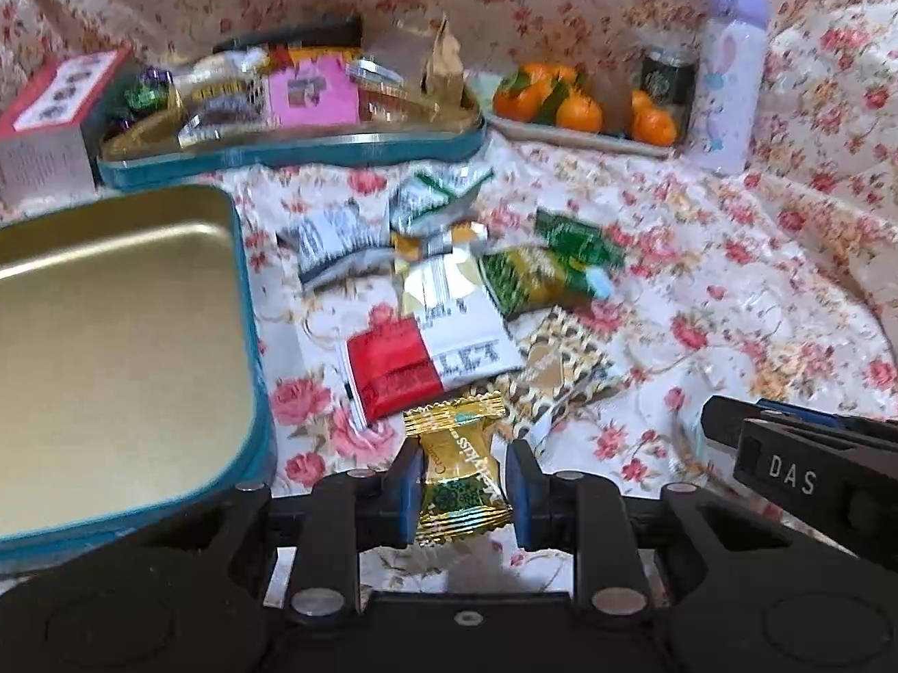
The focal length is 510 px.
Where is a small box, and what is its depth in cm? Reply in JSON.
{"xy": [60, 104], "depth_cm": 26.8}
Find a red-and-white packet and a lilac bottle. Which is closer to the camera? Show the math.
Red-and-white packet: at (402, 363), depth: about 22.0 cm
Lilac bottle: at (733, 45), depth: about 36.8 cm
Compare the depths: 22.0 < 36.8
Answer: red-and-white packet
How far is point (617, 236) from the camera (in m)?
0.34
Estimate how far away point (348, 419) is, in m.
0.21
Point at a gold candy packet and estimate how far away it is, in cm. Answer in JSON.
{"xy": [463, 502], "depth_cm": 13.9}
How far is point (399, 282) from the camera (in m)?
0.28
